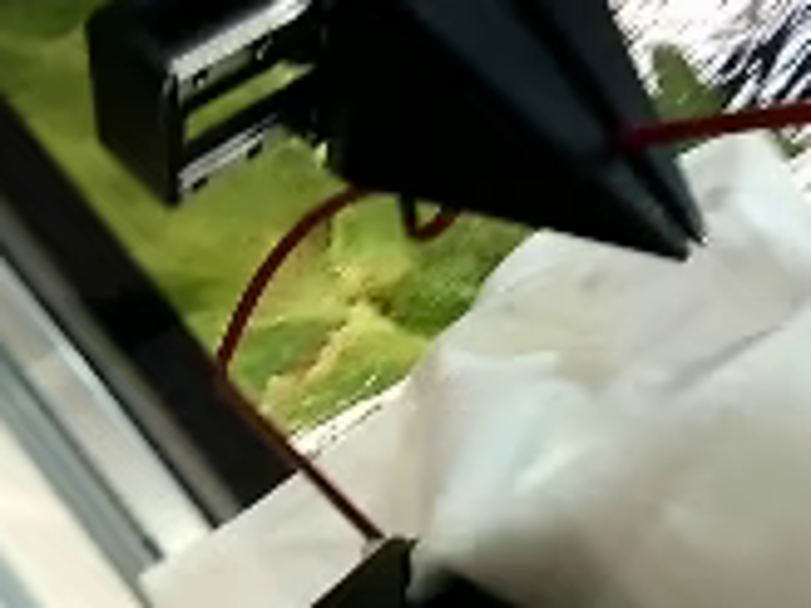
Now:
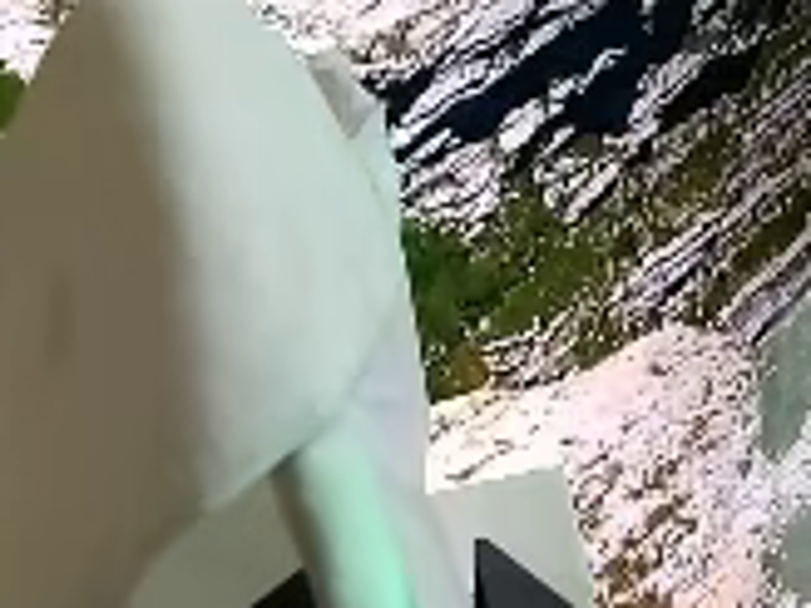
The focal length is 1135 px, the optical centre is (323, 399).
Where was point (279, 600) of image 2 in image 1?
on the gripper
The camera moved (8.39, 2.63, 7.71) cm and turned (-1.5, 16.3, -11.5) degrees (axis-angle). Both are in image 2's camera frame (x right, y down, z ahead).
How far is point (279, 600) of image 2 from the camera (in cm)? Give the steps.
Match in image 1: it moves with the camera, so can't triangulate
Estimated depth ≈ 14.2 cm
